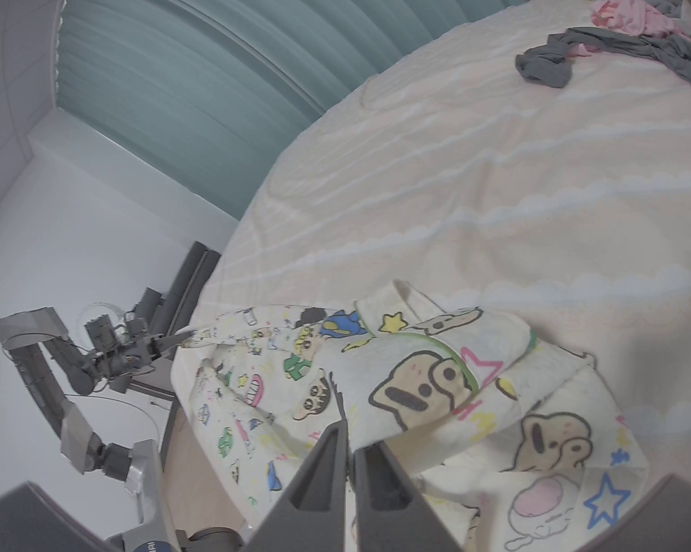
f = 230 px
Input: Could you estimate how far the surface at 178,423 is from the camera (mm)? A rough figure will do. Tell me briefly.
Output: Roughly 1716 mm.
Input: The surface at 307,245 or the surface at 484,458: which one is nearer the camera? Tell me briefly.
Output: It looks like the surface at 484,458 is nearer.
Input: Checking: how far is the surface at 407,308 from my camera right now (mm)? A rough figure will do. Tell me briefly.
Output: It's about 179 mm away.
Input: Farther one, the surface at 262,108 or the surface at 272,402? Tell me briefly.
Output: The more distant is the surface at 262,108.
